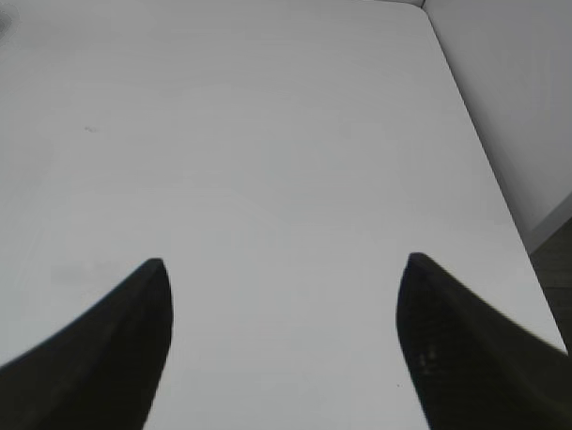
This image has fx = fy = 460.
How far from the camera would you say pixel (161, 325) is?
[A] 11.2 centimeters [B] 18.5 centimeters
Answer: A
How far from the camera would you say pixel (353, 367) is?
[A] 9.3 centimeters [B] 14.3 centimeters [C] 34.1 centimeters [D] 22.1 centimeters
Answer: C
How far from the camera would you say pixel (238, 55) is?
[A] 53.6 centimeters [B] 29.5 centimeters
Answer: A
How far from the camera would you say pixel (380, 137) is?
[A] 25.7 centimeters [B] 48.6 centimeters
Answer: B
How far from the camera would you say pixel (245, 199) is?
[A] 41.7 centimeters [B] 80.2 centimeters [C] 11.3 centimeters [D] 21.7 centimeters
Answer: A
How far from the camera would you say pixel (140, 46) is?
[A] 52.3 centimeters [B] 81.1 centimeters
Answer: A
